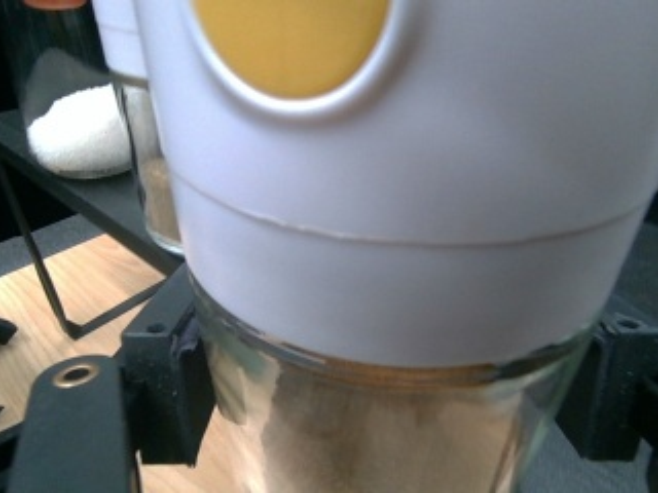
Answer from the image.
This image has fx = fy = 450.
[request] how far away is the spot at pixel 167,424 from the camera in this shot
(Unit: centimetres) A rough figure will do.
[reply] roughly 7 centimetres
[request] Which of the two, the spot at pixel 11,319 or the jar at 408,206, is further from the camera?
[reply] the spot at pixel 11,319
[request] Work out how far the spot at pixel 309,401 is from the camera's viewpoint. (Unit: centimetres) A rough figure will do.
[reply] roughly 6 centimetres
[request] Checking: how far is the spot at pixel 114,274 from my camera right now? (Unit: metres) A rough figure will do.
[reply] roughly 0.49 metres
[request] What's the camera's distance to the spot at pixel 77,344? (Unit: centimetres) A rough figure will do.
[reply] roughly 41 centimetres
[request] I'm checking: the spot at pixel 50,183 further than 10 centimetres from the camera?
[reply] yep
